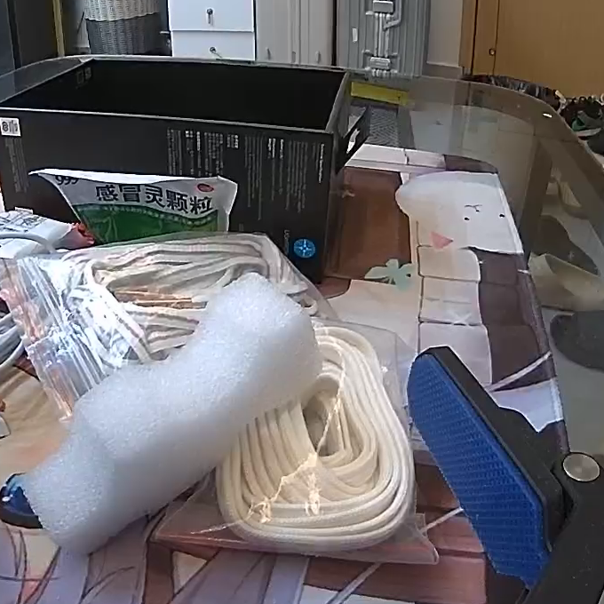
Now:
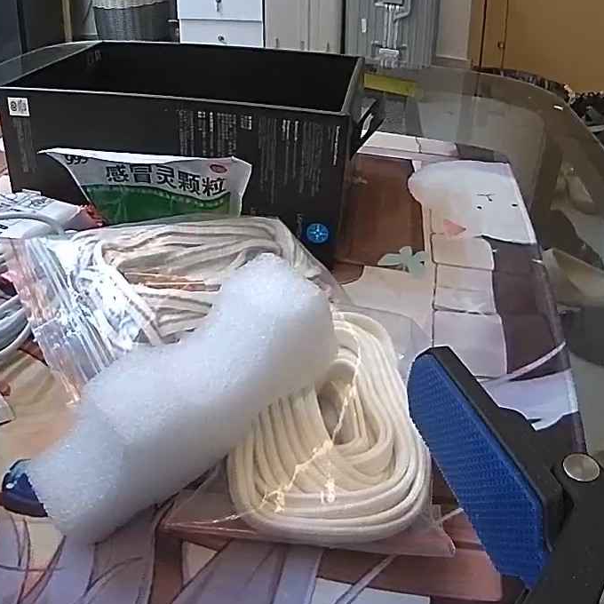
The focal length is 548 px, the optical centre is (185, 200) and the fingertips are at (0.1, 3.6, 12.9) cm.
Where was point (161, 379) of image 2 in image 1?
[149, 395]
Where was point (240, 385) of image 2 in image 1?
[225, 401]
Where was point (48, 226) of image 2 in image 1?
[39, 245]
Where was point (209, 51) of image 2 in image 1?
[197, 69]
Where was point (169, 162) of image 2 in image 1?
[157, 182]
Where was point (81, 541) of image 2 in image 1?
[75, 552]
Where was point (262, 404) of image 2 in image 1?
[248, 418]
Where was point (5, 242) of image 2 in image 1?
out of view
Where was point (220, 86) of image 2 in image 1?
[208, 104]
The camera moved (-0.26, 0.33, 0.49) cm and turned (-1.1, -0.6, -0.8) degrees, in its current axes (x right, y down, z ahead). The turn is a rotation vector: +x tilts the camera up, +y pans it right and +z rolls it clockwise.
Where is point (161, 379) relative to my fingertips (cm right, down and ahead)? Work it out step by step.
Match in image 1: (149, 395)
Lens distortion: small
Corrected for the turn = (149, 395) rotated by (1.1, 0.6, 0.8) degrees = (152, 383)
Parallax in x = 152 - 161 = -9 px, too small to triangulate
Depth ≈ 12.8 cm
Right of the camera = (x - centre x) × depth / focal length = (161 - 185) × 12.8 / 548 = -0.6 cm
Down from the camera = (y - centre y) × depth / focal length = (379 - 200) × 12.8 / 548 = 4.2 cm
Offset = (right, down, depth) - fingertips = (-0.6, 4.2, 12.8) - (0.1, 3.6, 12.9) = (-0.7, 0.6, -0.1) cm
Is that point where the fingertips would close? yes
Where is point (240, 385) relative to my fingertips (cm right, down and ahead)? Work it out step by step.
Match in image 1: (225, 401)
Lens distortion: small
Corrected for the turn = (225, 401) rotated by (1.1, 0.6, 0.8) degrees = (228, 390)
Parallax in x = 228 - 240 = -12 px
Pixels from centre = 228 - 185 = 43 px
Depth = (focal length × move right - pixels from centre × move ahead) / parallax = (548 × (-0.26) - 43 × 0.49) / (-12) = (-142.48 - 21.07) / (-12) = -163.55 / (-12) = 13.6 cm
Right of the camera ≈ 1.4 cm
Down from the camera ≈ 4.8 cm
Offset = (right, down, depth) - fingertips = (1.4, 4.8, 13.6) - (0.1, 3.6, 12.9) = (1.3, 1.2, 0.7) cm
Is that point where the fingertips would close? maybe
